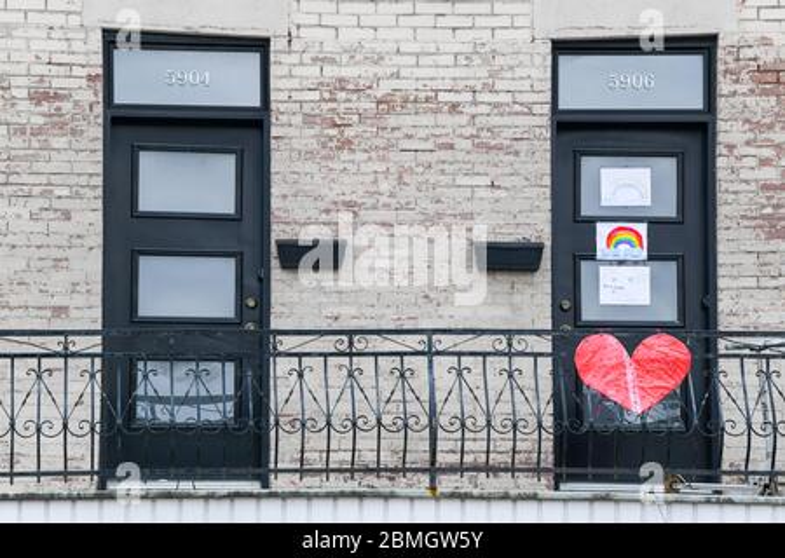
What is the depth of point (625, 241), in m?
14.72
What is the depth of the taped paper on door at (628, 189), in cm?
1476.6
